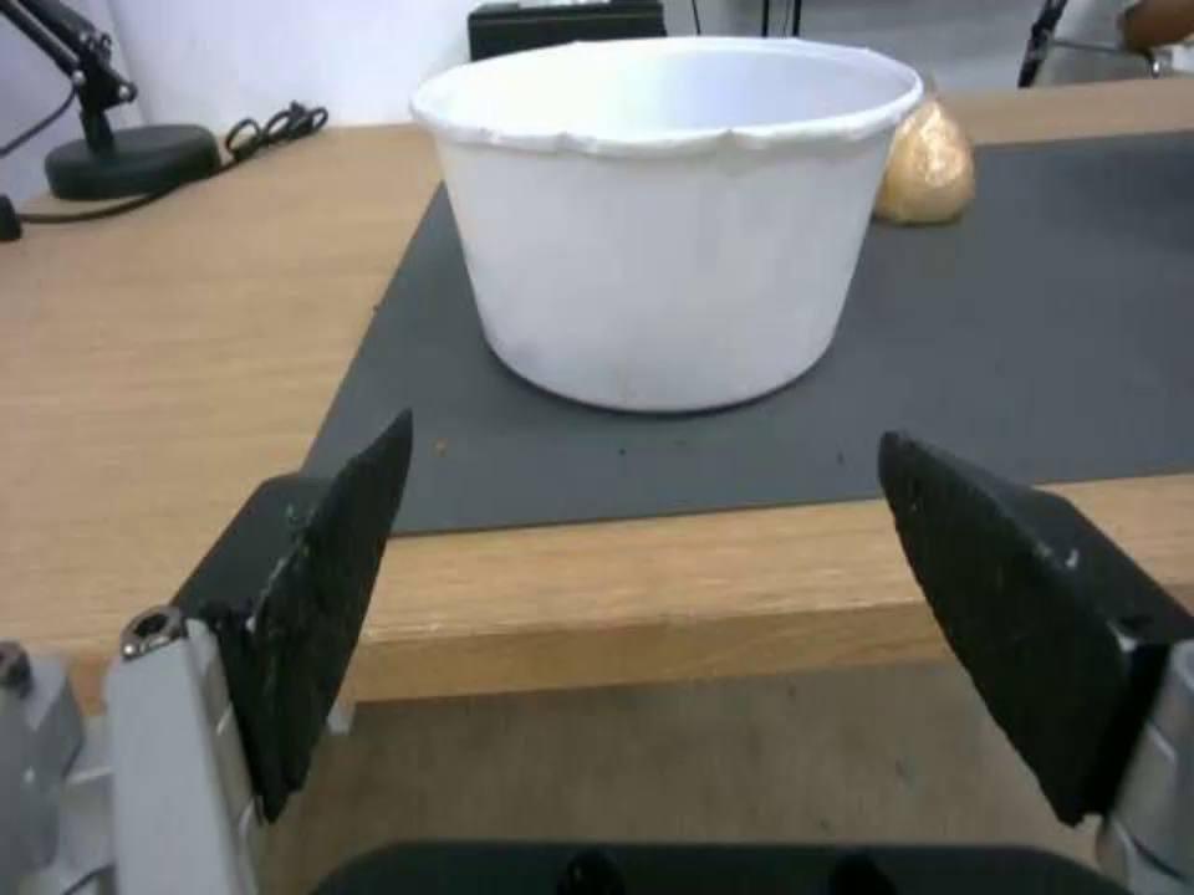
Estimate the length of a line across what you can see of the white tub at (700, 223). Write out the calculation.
Physical span ≈ 17.4 cm
Edge pixels: (461, 235), (868, 215)
Span in pixels = √((868 - 461)² + (235 - 215)²) = 407 px
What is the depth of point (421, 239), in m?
0.444
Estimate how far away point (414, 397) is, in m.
0.290
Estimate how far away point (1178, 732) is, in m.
0.068
